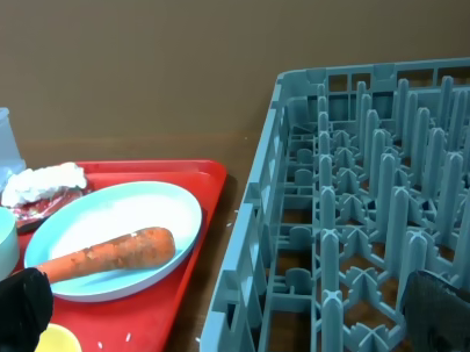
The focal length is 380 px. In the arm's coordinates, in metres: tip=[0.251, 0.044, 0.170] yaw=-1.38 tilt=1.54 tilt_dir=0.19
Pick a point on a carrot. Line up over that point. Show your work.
Carrot: pixel (142, 250)
Where the gripper would land: below the image
Error right in the image ≈ -0.096 m
Error up in the image ≈ 0.196 m
Image right, in the arm's axes = (cos(yaw), sin(yaw)) = (cos(-1.38), sin(-1.38)) = (0.190, -0.982)
Image up, in the arm's axes = (-sin(yaw), cos(yaw)) = (0.982, 0.190)
Move = error right · image right + error up · image up = -0.096 · (0.190, -0.982) + 0.196 · (0.982, 0.190) = (0.174, 0.132) m
New position = tip + move = (0.251, 0.044) + (0.174, 0.132) = (0.425, 0.176) m
Length of the move = √(0.174² + 0.132²) = 0.218 m
Lined up before moving (within 0.02 m)? 0.218 ≥ 0.02, so no
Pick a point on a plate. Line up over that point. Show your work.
Plate: pixel (137, 205)
Where the gripper would land: below the image
Error right in the image ≈ -0.132 m
Error up in the image ≈ 0.314 m
Image right, in the arm's axes = (cos(yaw), sin(yaw)) = (cos(-1.38), sin(-1.38)) = (0.190, -0.982)
Image up, in the arm's axes = (-sin(yaw), cos(yaw)) = (0.982, 0.190)
Move = error right · image right + error up · image up = -0.132 · (0.190, -0.982) + 0.314 · (0.982, 0.190) = (0.283, 0.189) m
New position = tip + move = (0.251, 0.044) + (0.283, 0.189) = (0.534, 0.233) m
Length of the move = √(0.283² + 0.189²) = 0.340 m
Lined up before moving (within 0.02 m)? 0.340 ≥ 0.02, so no
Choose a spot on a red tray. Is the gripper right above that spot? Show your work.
Red tray: pixel (139, 315)
Where the gripper would land: below the image
Error right in the image ≈ -0.096 m
Error up in the image ≈ 0.151 m
Image right, in the arm's axes = (cos(yaw), sin(yaw)) = (cos(-1.38), sin(-1.38)) = (0.190, -0.982)
Image up, in the arm's axes = (-sin(yaw), cos(yaw)) = (0.982, 0.190)
Move = error right · image right + error up · image up = -0.096 · (0.190, -0.982) + 0.151 · (0.982, 0.190) = (0.130, 0.123) m
New position = tip + move = (0.251, 0.044) + (0.130, 0.123) = (0.381, 0.167) m
Length of the move = √(0.130² + 0.123²) = 0.179 m
Lined up (within 0.02 m)? 0.179 ≥ 0.02, so no
